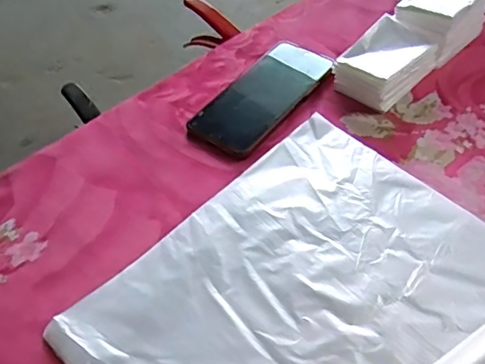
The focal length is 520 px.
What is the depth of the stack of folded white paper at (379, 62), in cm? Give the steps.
Opposite edges: (348, 97), (418, 32)
Physical size parallel to the image plane ≈ 9.6 cm
Apparent size = √((418 − 348)² + (97 − 32)²) = 96 px
Depth = focal length × physical size ÷ apparent size = 520 × 9.6 ÷ 96 = 52.0 cm
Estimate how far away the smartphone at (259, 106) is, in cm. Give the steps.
Opposite edges: (210, 144), (307, 49)
Physical size parallel to the image plane ≈ 14.0 cm
Apparent size = √((307 − 210)² + (144 − 49)²) = 136 px
Depth = focal length × physical size ÷ apparent size = 520 × 14.0 ÷ 136 = 53.5 cm
